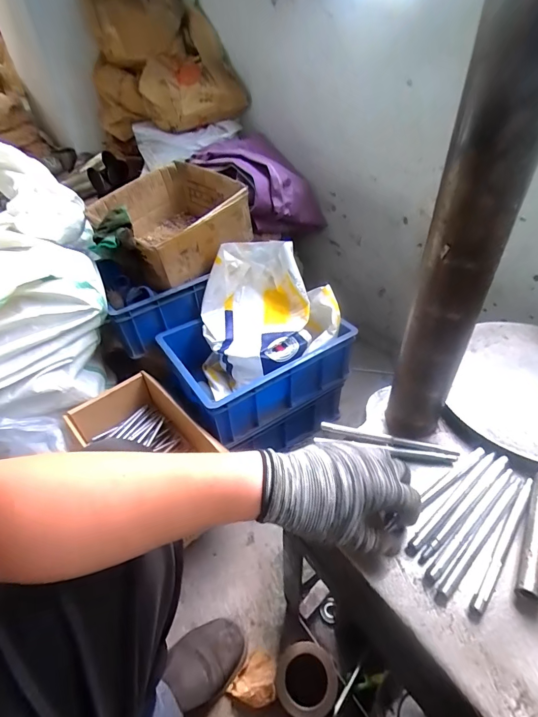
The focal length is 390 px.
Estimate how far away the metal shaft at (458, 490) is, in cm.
41.7
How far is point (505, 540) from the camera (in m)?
0.377
